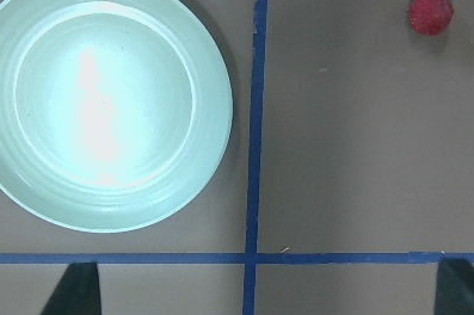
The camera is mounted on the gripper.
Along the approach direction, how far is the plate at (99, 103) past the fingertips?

About 27.1 centimetres

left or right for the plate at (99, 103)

Left

